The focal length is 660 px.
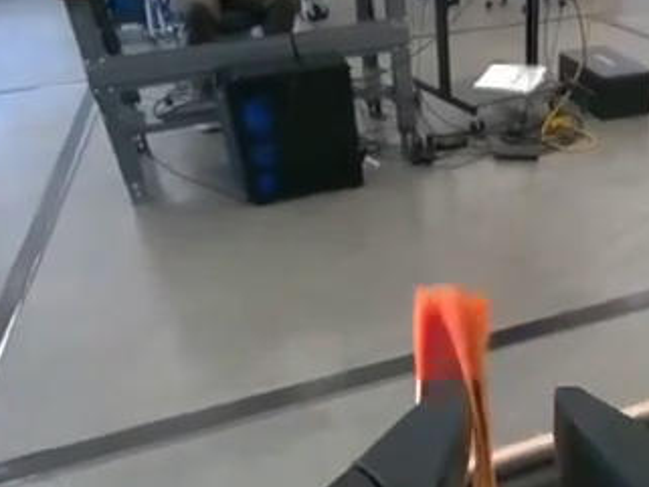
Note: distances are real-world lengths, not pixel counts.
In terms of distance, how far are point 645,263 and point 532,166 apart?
842mm

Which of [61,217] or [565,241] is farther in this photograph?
[61,217]

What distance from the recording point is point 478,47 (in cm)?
404.3

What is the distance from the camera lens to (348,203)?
2.57 meters

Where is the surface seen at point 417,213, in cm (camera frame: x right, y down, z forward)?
(34.9, -11.2, 242.8)

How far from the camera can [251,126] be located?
2510 millimetres

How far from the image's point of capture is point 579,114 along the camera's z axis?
10.000 ft

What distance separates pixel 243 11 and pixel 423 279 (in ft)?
5.30

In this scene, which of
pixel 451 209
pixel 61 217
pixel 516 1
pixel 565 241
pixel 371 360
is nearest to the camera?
pixel 371 360

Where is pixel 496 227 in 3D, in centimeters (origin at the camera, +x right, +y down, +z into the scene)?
(60.3, -5.9, 225.0)

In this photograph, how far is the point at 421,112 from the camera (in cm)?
318.5

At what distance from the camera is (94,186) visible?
9.980 feet

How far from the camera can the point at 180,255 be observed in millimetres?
2390

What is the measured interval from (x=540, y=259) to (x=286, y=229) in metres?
0.93

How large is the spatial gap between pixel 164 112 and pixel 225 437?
166.6cm

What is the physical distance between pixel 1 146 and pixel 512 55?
2.73 metres

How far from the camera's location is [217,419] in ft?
5.32

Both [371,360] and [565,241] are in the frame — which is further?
[565,241]

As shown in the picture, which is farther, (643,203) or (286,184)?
(286,184)

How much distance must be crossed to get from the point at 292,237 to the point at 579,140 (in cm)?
137.3

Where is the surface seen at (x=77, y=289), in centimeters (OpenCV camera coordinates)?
(-77.8, 15.7, 228.9)

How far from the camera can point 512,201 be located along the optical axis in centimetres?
240.3

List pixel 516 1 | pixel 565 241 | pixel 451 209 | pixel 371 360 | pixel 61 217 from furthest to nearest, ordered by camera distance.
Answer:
pixel 516 1 → pixel 61 217 → pixel 451 209 → pixel 565 241 → pixel 371 360
